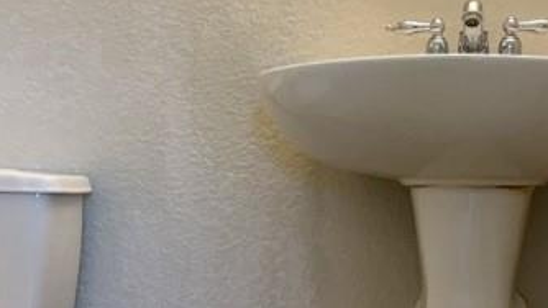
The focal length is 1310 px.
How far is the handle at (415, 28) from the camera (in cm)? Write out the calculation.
Edge pixels: (390, 31), (445, 27)
Real size ≈ 7.9 cm
Size in the image = sqrt((445 - 390)^2 + (31 - 27)^2) = 55 px
Distance from the camera = focal length * real size / size in the image = 1310 * 7.9 / 55 = 188.2 cm
